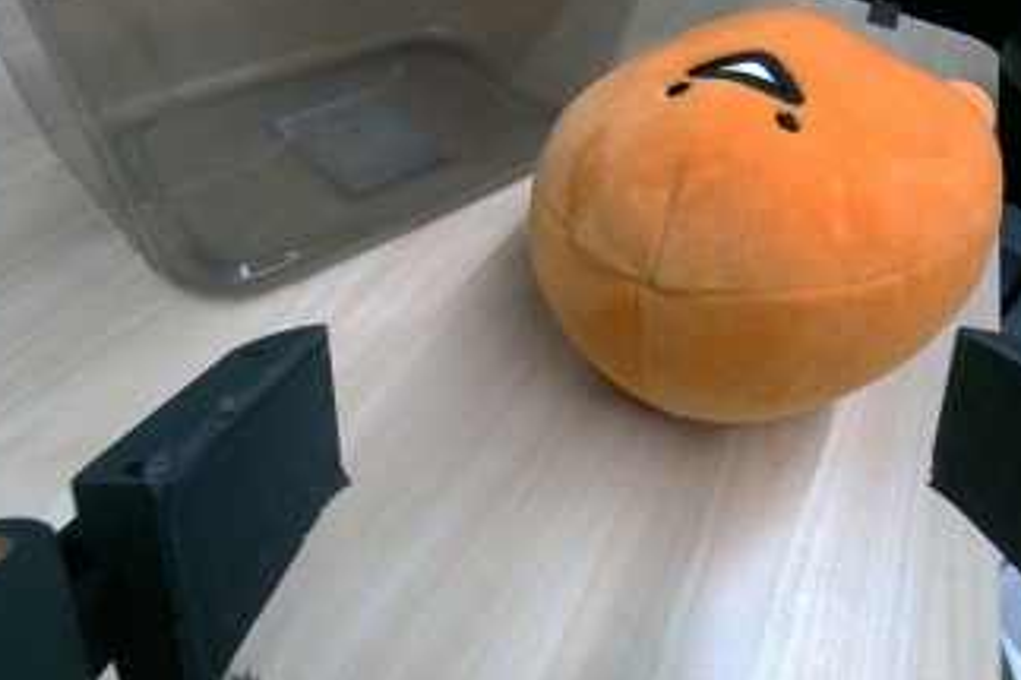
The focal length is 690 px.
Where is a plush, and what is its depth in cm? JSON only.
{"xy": [769, 197], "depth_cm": 14.6}
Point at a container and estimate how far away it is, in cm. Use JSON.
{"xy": [292, 83], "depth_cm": 18.7}
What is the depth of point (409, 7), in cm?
19.7
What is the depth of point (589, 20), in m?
0.26
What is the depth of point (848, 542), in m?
0.20
